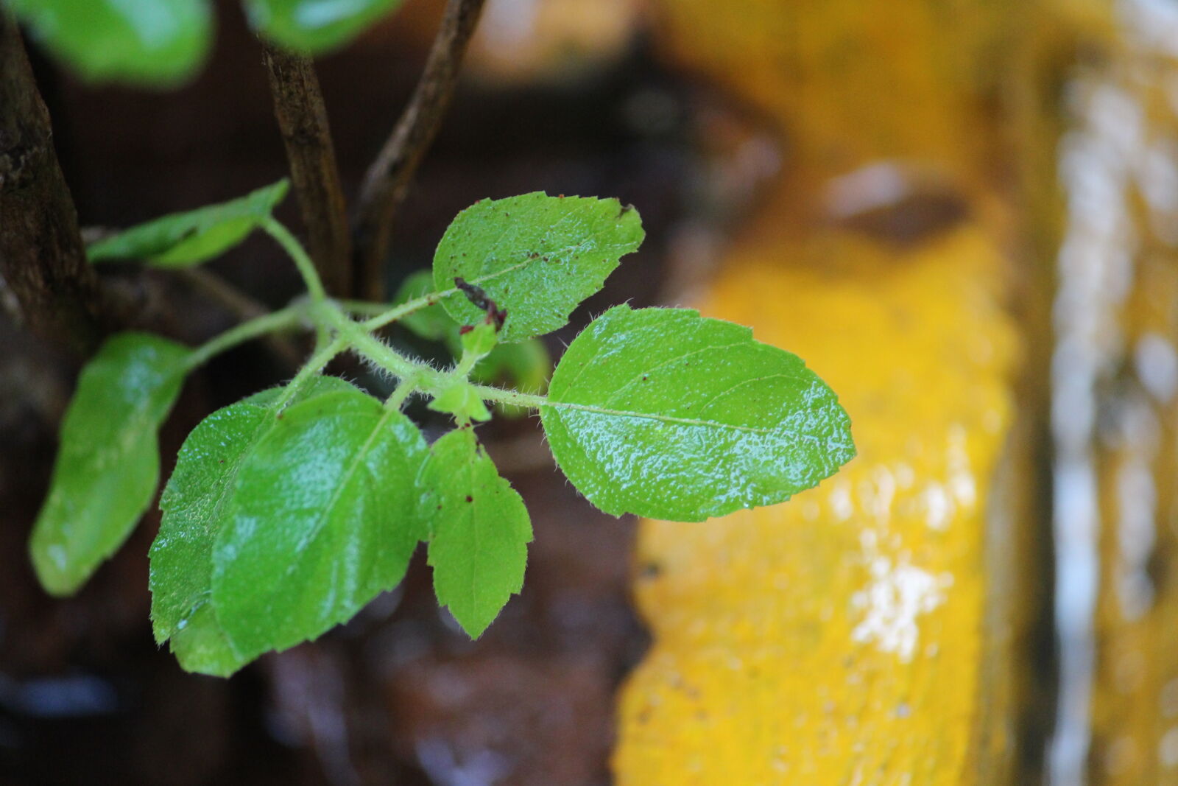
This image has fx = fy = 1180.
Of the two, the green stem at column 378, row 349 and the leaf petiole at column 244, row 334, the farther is the leaf petiole.
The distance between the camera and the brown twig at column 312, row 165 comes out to 12.8 cm.
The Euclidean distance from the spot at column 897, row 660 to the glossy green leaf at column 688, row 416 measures 5.6 cm.
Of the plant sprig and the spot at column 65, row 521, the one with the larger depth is the spot at column 65, row 521.
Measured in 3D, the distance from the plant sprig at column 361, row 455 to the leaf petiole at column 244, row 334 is 3.9 cm.
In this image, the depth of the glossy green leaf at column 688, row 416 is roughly 11.1 cm.
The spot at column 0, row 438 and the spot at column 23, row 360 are 1.2 cm apart.
